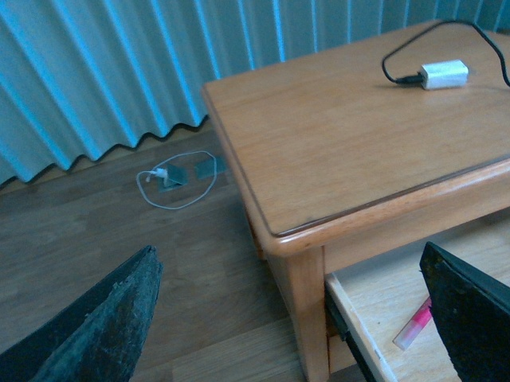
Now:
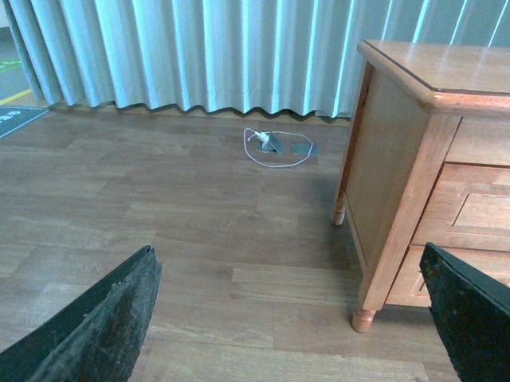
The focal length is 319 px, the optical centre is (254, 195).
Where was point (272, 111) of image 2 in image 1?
[162, 133]
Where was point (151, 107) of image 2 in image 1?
[25, 179]
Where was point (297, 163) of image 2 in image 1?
[206, 191]
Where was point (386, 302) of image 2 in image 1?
[331, 372]
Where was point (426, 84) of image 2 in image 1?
[264, 219]
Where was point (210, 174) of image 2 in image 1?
[117, 246]
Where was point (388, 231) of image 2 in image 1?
[300, 337]
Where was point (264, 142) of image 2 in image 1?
[165, 177]
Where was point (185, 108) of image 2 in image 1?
[66, 166]
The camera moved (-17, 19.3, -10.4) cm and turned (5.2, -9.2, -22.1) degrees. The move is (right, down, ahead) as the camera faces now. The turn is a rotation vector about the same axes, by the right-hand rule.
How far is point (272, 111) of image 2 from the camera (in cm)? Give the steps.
In image 1: (162, 133)
Lens distortion: small
Without the rotation = (162, 133) rotated by (-5.2, 9.2, 22.1) degrees = (238, 144)
Disparity in x = 238 − 272 = -34 px
Pixels from centre = 238 − 254 = -16 px
Depth = (focal length × move right − pixels from centre × move ahead) / disparity = (319 × (-17) − (-16) × (-10.4)) / (-34) = (-5423 − 166.4) / (-34) = -5589.4 / (-34) = 164.4 cm
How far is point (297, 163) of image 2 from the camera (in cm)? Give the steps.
In image 1: (206, 191)
Lens distortion: small
Without the rotation = (206, 191) rotated by (-5.2, 9.2, 22.1) degrees = (256, 211)
Disparity in y = 211 − 163 = 48 px
Pixels from centre = 211 − 195 = 16 px
Depth = (focal length × move down − pixels from centre × move ahead) / disparity = (319 × 19.3 − 16 × (-10.4)) / 48 = (6156.7 − (-166.4)) / 48 = 6323.1 / 48 = 131.7 cm
